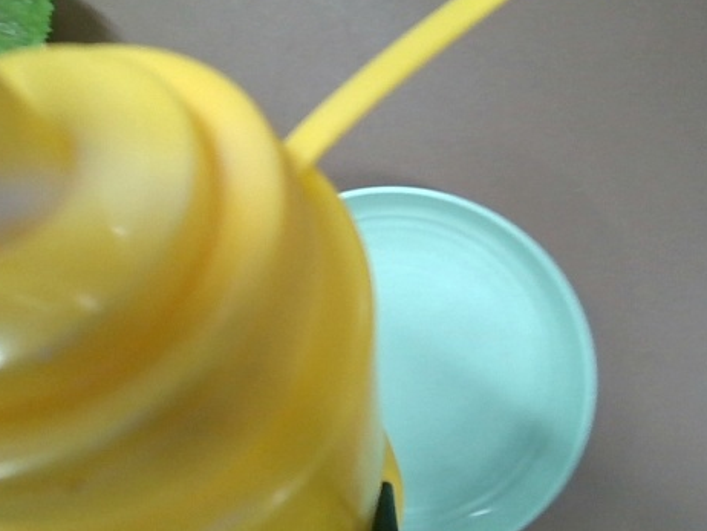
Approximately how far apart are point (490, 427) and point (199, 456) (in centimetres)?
27.2

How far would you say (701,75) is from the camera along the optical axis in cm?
29.2

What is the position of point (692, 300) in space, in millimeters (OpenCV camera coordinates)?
(173, 18, 301)

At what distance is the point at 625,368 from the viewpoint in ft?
1.010

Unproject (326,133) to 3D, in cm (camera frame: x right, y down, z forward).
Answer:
(-0.9, -4.5, 20.6)

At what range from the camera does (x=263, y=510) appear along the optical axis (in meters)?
0.077

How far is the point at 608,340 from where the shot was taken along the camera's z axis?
12.11 inches

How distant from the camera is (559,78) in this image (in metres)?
0.298

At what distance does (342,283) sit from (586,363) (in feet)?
0.770

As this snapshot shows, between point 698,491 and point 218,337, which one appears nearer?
point 218,337

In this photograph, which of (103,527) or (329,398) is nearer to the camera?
(103,527)

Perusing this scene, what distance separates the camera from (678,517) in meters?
0.313

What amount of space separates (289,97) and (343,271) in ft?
0.808

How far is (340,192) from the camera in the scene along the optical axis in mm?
313

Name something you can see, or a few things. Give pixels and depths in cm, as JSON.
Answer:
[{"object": "bottle", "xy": [117, 361], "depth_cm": 5.7}]

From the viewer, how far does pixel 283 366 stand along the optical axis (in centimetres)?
7.1

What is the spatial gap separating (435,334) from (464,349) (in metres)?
0.017

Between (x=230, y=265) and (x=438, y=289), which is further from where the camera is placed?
(x=438, y=289)
